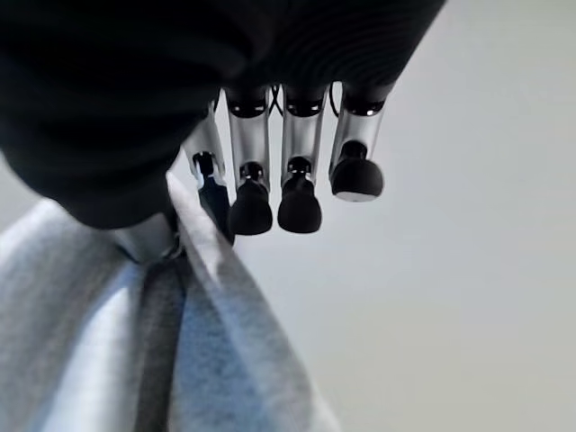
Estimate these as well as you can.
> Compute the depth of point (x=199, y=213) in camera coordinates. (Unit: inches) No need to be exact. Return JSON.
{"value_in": 4}
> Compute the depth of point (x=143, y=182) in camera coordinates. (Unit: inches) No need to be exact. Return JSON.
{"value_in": 3}
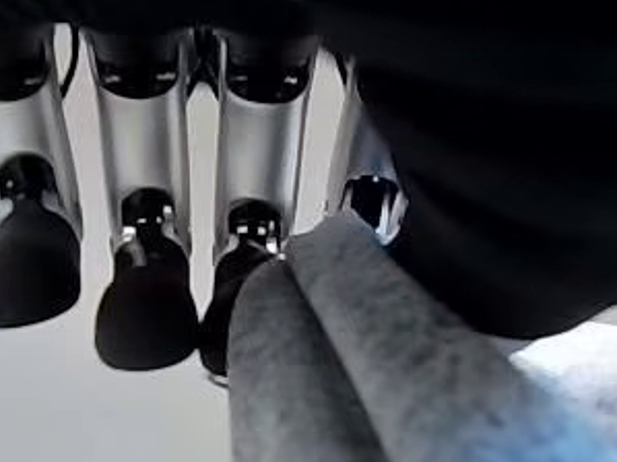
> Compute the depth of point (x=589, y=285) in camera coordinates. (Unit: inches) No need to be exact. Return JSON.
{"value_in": 3}
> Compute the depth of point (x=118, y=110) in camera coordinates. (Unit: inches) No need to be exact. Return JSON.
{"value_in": 5}
